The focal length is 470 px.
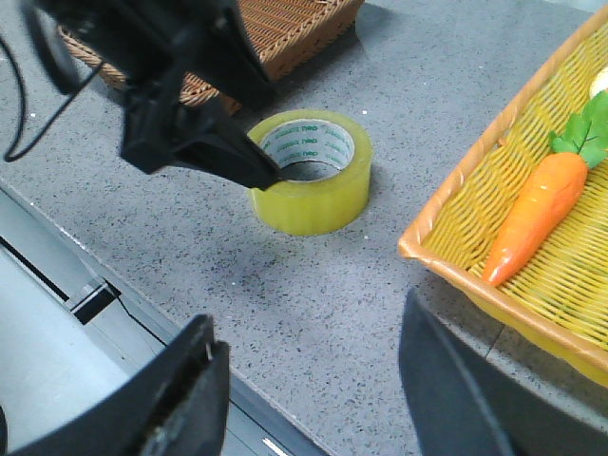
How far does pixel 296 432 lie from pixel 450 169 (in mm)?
267

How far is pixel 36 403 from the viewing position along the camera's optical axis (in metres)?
1.197

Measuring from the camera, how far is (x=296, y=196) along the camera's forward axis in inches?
14.08

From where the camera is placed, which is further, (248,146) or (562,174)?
(562,174)

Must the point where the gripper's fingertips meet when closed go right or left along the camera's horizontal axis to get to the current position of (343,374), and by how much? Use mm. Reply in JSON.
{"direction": "right", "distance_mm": 25}

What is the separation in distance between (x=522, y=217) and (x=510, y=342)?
0.297ft

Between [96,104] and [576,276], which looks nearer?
[576,276]

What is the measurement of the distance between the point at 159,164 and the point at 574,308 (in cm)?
28.9

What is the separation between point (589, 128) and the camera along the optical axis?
0.383 metres

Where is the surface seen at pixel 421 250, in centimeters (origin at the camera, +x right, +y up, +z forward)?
(7.4, -2.0, 28.7)

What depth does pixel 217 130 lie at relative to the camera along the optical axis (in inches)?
10.27

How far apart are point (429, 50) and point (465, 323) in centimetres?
36.8

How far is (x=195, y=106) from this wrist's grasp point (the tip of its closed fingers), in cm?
18.7

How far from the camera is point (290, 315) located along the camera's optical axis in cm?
34.2

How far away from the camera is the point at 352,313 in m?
0.340

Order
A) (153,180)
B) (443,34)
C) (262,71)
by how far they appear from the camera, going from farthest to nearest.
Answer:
(443,34) > (153,180) > (262,71)

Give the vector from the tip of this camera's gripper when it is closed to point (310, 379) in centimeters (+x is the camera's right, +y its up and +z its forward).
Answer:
(0.3, -7.5, 19.3)

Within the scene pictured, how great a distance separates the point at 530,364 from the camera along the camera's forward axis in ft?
1.010

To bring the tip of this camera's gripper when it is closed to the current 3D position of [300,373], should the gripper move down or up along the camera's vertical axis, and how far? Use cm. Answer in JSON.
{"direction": "down", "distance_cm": 7.2}

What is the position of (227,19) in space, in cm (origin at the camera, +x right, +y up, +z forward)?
(-4.3, 11.5, 27.5)

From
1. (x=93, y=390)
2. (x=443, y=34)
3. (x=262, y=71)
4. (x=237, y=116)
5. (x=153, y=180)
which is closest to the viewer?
(x=262, y=71)

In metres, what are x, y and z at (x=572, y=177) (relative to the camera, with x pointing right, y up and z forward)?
(0.205, 0.030, 0.356)

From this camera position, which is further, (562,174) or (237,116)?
(237,116)

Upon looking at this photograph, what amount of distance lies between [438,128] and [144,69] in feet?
1.050

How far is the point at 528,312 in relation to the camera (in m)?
0.259

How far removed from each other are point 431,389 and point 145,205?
374 mm

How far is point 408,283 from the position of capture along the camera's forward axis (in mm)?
354
